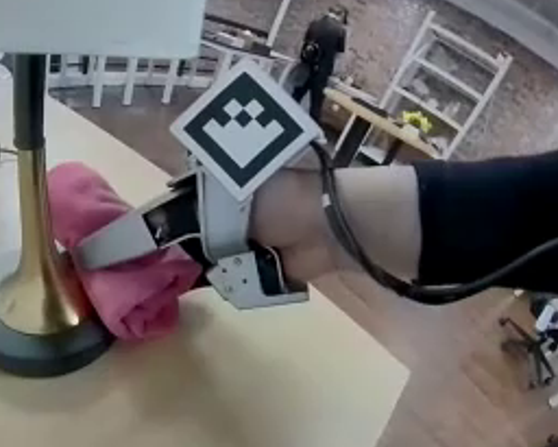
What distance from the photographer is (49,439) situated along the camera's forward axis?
0.14 m

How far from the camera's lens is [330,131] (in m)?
4.58

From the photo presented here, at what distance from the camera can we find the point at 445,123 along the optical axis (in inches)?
163.40

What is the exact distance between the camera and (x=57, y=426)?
0.15 metres

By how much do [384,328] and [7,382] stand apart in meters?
1.88

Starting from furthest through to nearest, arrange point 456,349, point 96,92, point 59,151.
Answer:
1. point 96,92
2. point 456,349
3. point 59,151

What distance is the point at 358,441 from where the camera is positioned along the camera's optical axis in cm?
24.8

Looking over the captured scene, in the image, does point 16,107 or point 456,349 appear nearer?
point 16,107

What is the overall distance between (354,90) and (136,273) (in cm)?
442.3

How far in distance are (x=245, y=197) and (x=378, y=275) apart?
0.309ft

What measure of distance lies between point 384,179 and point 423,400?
1.64 m

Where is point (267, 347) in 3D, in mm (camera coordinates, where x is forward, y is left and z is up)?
(296, 9, -115)

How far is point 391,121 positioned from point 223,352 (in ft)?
9.14

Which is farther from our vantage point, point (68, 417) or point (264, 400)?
point (264, 400)

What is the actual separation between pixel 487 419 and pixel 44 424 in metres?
2.17

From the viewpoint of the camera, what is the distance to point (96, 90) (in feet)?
9.24

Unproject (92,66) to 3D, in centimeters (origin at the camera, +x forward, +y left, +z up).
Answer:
(314.0, 177.9, 173.4)

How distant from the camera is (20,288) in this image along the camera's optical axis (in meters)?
0.19

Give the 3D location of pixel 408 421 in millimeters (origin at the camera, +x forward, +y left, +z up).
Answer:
(1284, -631, -843)

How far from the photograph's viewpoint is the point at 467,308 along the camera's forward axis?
8.430 feet

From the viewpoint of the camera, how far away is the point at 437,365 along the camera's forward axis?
173.6 centimetres

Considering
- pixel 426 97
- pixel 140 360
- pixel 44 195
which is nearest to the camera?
pixel 44 195

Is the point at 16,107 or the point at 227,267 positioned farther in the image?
the point at 227,267
